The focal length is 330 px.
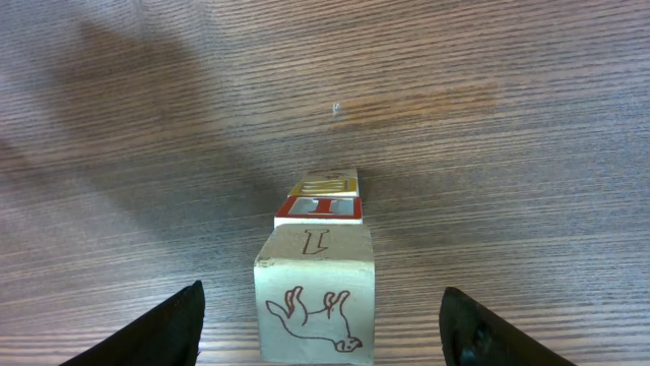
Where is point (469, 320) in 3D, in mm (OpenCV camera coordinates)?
(34, 32, 76)

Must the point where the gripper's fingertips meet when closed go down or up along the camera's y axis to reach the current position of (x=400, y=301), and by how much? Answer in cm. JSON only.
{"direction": "down", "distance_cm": 4.1}

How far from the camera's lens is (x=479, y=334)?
0.071m

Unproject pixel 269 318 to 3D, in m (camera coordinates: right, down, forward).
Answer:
(-0.013, 0.034, 0.083)

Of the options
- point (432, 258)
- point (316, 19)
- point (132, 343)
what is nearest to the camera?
point (132, 343)

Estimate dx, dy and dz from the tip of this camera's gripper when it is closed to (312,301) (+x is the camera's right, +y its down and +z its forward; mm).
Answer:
(-2, -6, -14)

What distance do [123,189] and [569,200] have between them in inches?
10.68

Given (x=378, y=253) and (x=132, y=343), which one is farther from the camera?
(x=378, y=253)

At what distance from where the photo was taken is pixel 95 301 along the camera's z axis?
0.233 metres

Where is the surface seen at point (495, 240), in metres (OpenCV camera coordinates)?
(0.103, 0.035, 0.195)

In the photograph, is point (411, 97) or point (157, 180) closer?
point (411, 97)

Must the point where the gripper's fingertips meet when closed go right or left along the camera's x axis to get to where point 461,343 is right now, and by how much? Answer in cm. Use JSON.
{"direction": "right", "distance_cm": 3.5}

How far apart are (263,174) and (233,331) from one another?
0.114 m

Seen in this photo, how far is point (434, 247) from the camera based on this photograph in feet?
0.656

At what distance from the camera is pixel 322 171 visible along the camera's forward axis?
19.4 centimetres

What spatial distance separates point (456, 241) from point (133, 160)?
0.207 m

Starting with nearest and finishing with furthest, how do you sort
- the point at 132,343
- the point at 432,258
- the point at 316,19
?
the point at 132,343 → the point at 316,19 → the point at 432,258

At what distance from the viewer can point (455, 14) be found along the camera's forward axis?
0.566ft

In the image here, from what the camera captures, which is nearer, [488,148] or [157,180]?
[488,148]

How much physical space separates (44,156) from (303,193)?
190 millimetres

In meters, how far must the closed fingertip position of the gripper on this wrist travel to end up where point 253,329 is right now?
0.153

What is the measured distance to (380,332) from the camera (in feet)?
0.708

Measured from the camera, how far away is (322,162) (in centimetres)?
19.6

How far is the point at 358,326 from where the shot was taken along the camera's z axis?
8.1cm

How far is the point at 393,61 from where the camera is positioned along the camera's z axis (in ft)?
0.591

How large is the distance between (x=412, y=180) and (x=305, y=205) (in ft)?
0.306

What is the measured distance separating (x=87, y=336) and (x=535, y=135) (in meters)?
0.327
